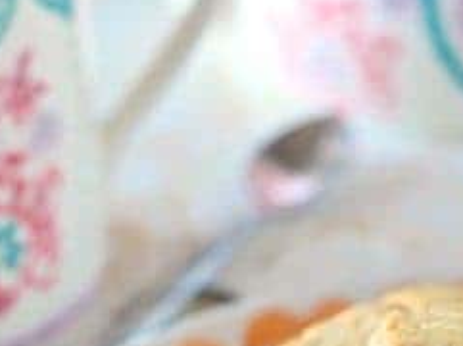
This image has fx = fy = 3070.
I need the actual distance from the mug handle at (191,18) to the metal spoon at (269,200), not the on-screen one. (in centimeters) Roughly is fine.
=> ~4 cm
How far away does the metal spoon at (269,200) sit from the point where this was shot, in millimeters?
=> ~671 mm
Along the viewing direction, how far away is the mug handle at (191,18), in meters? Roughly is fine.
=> ~0.65 m
